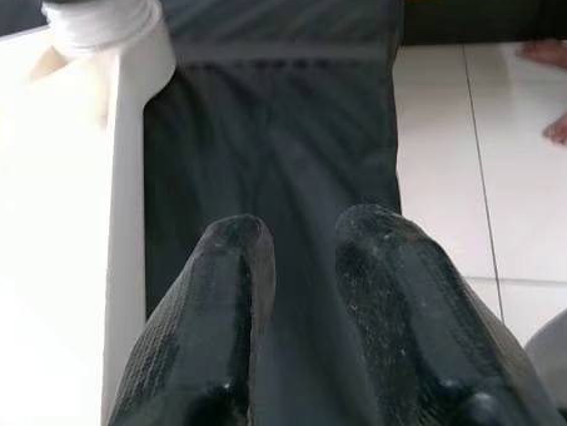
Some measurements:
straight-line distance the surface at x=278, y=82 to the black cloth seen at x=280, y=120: 32mm.
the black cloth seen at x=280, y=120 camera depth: 272mm.
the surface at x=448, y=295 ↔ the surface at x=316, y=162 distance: 190mm.
